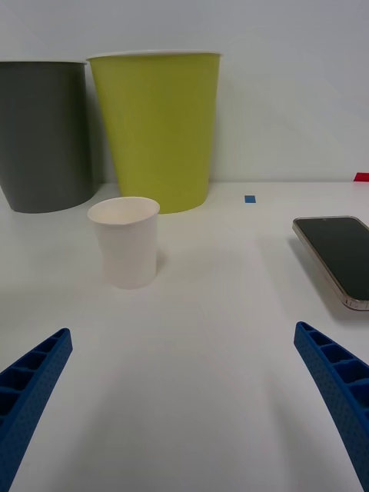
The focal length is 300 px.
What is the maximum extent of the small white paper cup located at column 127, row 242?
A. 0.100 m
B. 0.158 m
A. 0.100 m
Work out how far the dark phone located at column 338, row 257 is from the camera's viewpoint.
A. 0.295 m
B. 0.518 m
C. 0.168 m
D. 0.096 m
A. 0.295 m
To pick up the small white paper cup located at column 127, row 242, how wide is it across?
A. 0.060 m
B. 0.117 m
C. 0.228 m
A. 0.060 m
